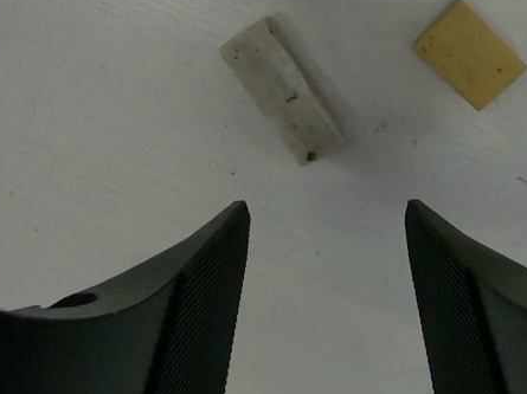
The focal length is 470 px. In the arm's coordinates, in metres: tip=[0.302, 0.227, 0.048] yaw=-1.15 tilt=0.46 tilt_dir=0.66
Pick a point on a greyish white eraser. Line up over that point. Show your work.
Greyish white eraser: at (284, 91)
Spot straight below the gripper: (339, 146)
Offset right in the image ≈ -0.018 m
Offset up in the image ≈ 0.026 m
Image right, in the arm's axes = (cos(yaw), sin(yaw)) = (cos(-1.15), sin(-1.15)) = (0.408, -0.913)
Image up, in the arm's axes = (-sin(yaw), cos(yaw)) = (0.913, 0.408)
Move = offset right × image right + offset up × image up = -0.018 × (0.408, -0.913) + 0.026 × (0.913, 0.408) = (0.016, 0.027) m
New position = tip + move = (0.302, 0.227) + (0.016, 0.027) = (0.318, 0.254) m
Length of the move = √(0.016² + 0.027²) = 0.031 m
Lined up before the move (within 0.02 m)? 0.031 ≥ 0.02, so no
